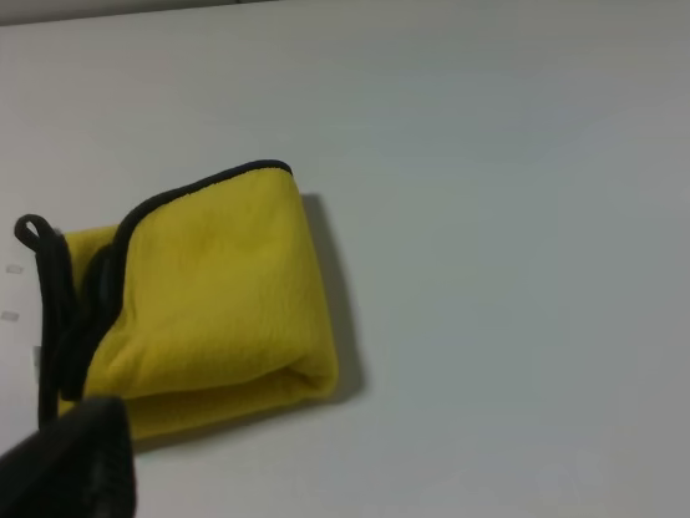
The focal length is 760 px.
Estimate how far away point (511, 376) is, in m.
0.438
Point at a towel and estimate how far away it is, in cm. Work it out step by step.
Location: (187, 311)
Endpoints: (42, 337), (319, 272)
Span in the image = sqrt((319 - 42)^2 + (337 - 272)^2) = 285 px
Physical span ≈ 15.7 cm
Distance from the camera = focal length * physical span / span in the image = 760 * 15.7 / 285 = 41.9 cm
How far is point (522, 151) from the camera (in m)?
0.561
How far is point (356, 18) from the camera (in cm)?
67.6
